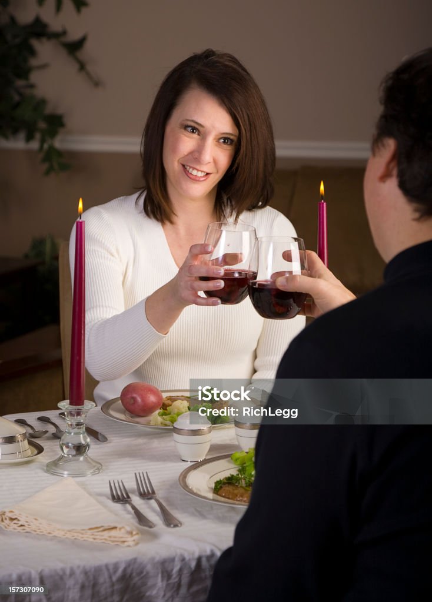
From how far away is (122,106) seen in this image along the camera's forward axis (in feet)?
15.3

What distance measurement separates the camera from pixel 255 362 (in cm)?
202

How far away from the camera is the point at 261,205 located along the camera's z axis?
2121 millimetres

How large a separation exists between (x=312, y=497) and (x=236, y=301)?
26.3 inches

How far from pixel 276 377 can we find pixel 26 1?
14.8 feet

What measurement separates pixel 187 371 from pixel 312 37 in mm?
3177

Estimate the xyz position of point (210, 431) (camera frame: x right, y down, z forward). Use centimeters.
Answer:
(-1, 21, 122)

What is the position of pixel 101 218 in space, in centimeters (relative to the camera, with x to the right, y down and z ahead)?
(-29, -21, 195)

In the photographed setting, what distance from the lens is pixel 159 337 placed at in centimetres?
161

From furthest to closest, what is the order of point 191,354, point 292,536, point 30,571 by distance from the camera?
point 191,354
point 30,571
point 292,536

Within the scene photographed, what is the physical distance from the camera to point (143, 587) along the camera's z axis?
2.91 feet

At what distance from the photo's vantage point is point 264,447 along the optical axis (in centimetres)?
73

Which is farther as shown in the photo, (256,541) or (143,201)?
(143,201)

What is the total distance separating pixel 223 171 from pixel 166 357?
1.61 feet

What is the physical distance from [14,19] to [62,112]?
0.61 metres

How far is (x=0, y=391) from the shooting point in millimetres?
2445

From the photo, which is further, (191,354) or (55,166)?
(55,166)

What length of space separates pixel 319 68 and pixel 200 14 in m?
0.78

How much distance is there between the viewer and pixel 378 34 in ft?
14.7

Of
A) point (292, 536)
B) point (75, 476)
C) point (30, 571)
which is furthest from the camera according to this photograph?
point (75, 476)

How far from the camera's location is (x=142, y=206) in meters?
2.04

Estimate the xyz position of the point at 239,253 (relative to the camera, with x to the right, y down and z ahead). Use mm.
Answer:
(37, -76, 1216)
